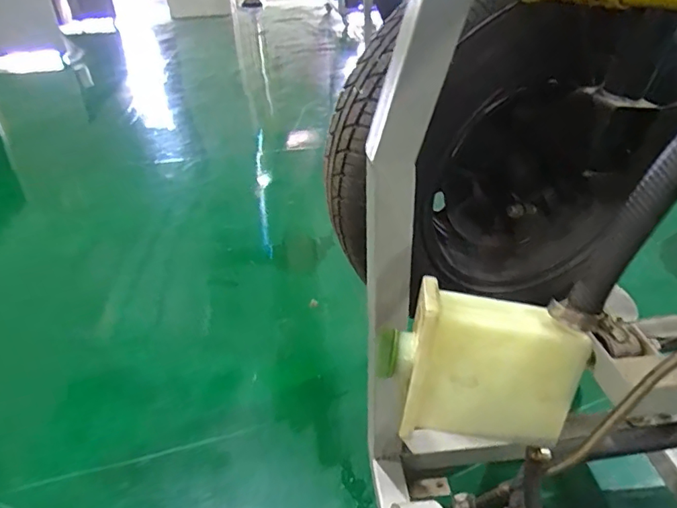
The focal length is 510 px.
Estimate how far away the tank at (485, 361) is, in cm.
41.0
